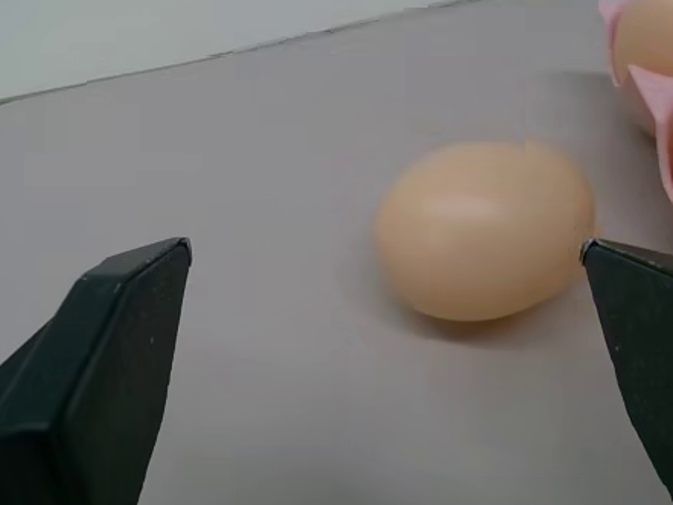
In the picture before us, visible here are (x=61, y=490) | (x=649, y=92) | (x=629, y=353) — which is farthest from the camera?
(x=649, y=92)

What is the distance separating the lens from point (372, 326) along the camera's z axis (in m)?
0.133

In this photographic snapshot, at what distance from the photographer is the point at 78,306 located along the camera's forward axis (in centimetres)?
7.1

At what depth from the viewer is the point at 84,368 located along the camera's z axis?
0.208 feet

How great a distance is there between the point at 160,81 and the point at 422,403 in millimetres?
147

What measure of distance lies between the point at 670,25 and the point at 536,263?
7.4cm

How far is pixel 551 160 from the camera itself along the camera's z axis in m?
0.117

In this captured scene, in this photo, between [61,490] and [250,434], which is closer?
[61,490]

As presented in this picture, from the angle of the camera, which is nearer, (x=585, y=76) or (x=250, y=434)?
(x=250, y=434)

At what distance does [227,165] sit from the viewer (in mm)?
173

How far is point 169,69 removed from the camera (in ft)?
0.693

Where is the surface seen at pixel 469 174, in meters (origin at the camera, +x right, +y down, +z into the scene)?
(0.026, -0.015, 0.116)

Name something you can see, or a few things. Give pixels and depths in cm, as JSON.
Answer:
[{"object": "egg", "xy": [481, 231], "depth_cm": 11.2}]

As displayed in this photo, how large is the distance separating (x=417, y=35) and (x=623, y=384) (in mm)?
151

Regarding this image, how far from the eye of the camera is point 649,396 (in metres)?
0.084

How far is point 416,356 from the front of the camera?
0.418ft

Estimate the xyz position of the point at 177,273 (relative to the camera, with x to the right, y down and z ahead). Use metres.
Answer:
(-0.025, 0.003, 0.094)

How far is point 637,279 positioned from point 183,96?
0.157 m
